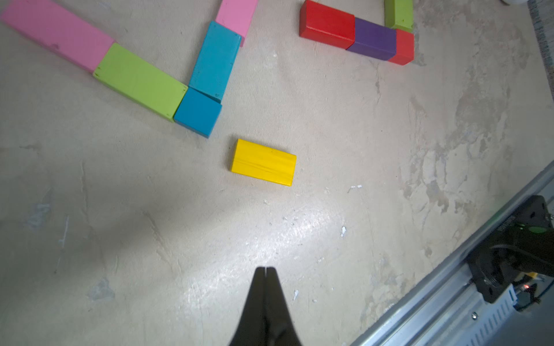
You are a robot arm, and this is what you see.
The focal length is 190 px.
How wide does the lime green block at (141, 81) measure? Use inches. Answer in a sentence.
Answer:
To grasp the lime green block at (141, 81), the gripper must open about 1.2 in.
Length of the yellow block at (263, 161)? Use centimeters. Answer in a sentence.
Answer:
The true length of the yellow block at (263, 161), not its pixel size, is 5.8 cm.
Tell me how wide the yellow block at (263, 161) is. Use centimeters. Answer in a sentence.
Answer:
To grasp the yellow block at (263, 161), the gripper must open about 2.9 cm.
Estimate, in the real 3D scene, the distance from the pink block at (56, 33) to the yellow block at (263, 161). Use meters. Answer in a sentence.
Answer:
The pink block at (56, 33) and the yellow block at (263, 161) are 0.170 m apart.
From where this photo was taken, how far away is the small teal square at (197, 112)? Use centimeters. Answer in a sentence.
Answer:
The depth of the small teal square at (197, 112) is 16.0 cm.
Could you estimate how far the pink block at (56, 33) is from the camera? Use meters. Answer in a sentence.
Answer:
The depth of the pink block at (56, 33) is 0.134 m.
